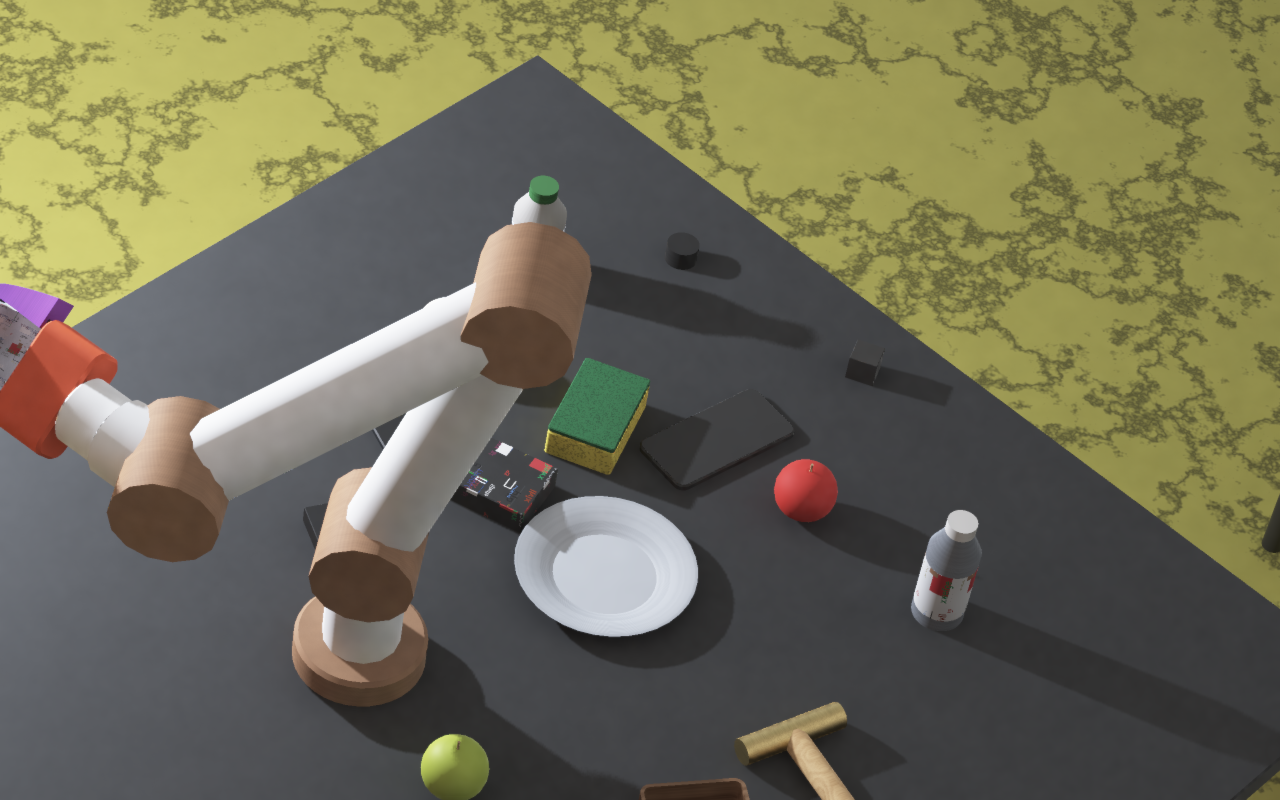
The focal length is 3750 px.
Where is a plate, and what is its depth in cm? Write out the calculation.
Position in the image: (606, 566)
Endpoints: (515, 566), (697, 566)
Size in the image = 697 − 515 = 182 px
Physical size ≈ 18.0 cm
Depth = focal length × physical size ÷ size in the image = 3750 × 18.0 ÷ 182 = 370.9 cm
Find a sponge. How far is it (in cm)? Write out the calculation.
Position in the image: (597, 416)
Endpoints: (563, 398), (631, 433)
Size in the image = √((631 − 563)² + (433 − 398)²) = 76 px
Physical size ≈ 7.9 cm
Depth = focal length × physical size ÷ size in the image = 3750 × 7.9 ÷ 76 = 389.8 cm
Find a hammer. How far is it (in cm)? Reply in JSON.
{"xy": [800, 747], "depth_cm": 353.2}
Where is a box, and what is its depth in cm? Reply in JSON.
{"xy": [506, 485], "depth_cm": 370.7}
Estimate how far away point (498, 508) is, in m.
3.695
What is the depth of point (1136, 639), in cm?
371.2
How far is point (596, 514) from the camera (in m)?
3.718
